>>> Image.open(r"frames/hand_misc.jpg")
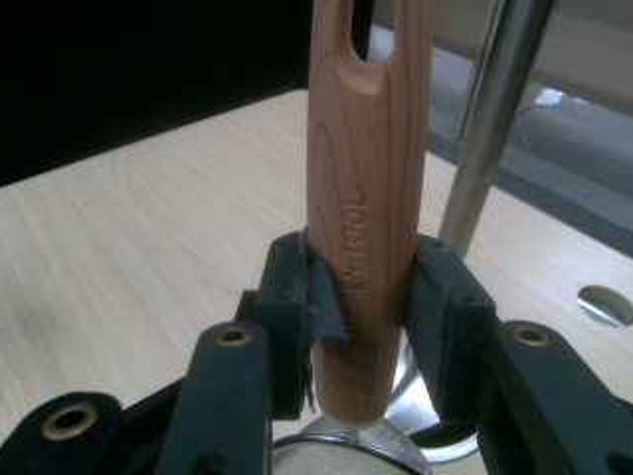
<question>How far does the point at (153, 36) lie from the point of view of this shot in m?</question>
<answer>1.036 m</answer>
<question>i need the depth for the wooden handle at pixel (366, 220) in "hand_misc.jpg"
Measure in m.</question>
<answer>0.087 m</answer>
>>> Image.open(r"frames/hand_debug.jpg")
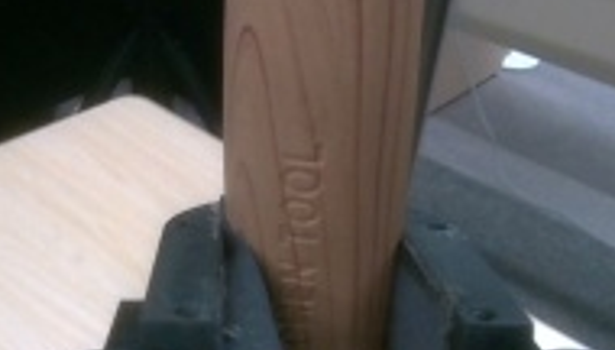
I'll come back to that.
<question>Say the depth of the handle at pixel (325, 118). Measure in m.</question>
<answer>0.085 m</answer>
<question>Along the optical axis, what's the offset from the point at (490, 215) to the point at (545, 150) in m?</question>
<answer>0.289 m</answer>
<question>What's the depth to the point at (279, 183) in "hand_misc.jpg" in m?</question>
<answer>0.531 m</answer>
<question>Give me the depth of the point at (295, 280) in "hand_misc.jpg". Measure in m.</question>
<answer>0.083 m</answer>
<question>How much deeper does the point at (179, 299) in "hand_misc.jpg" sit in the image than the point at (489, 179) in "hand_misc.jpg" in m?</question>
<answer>0.173 m</answer>
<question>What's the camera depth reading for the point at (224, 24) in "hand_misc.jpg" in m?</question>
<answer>1.172 m</answer>
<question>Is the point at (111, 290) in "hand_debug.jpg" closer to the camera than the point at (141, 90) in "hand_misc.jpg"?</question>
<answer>yep</answer>
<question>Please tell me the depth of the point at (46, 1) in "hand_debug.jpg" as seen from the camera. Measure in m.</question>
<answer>1.312 m</answer>
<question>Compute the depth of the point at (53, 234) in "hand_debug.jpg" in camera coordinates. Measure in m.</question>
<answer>0.562 m</answer>
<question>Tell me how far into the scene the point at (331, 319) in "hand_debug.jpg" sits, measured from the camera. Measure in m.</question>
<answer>0.095 m</answer>
